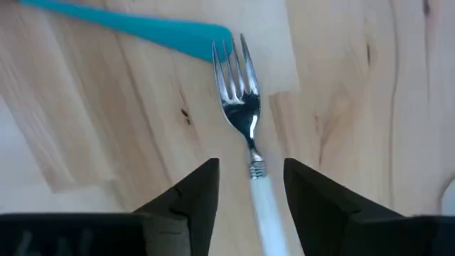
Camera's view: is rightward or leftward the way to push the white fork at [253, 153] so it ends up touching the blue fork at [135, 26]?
Leftward
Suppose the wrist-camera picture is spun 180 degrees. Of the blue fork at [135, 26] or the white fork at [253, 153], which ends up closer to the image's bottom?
The blue fork
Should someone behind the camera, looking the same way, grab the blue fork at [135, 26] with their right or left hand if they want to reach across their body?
Right
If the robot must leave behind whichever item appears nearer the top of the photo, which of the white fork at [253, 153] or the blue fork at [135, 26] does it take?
The white fork
